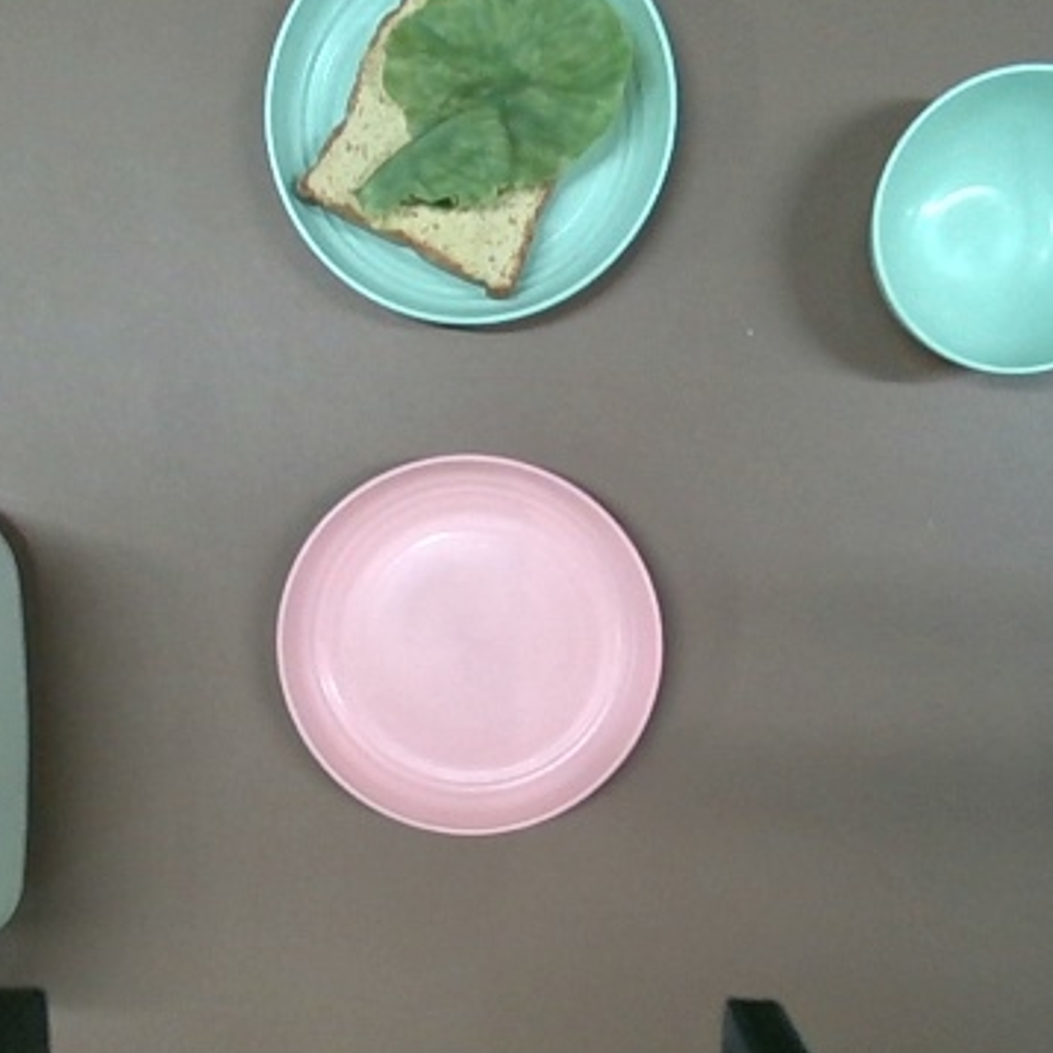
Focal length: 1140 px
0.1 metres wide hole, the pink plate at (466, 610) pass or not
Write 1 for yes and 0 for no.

0

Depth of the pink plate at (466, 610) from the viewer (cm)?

Somewhere near 60.7 centimetres.

